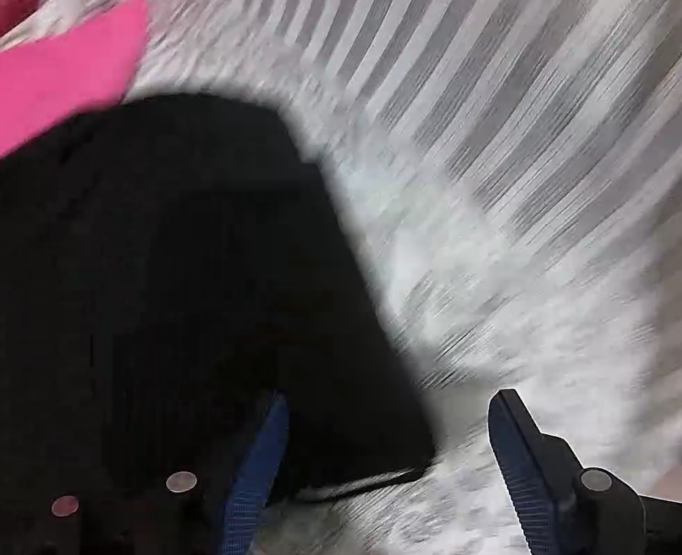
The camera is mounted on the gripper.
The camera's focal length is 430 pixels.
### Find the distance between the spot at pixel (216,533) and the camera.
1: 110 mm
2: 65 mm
2

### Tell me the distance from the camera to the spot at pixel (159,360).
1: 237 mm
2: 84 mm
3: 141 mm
3

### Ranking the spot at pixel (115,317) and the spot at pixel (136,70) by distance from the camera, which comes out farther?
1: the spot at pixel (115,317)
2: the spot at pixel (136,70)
2

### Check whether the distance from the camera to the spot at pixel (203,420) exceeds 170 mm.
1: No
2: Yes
1

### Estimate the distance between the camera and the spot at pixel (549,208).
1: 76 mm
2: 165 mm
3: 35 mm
2

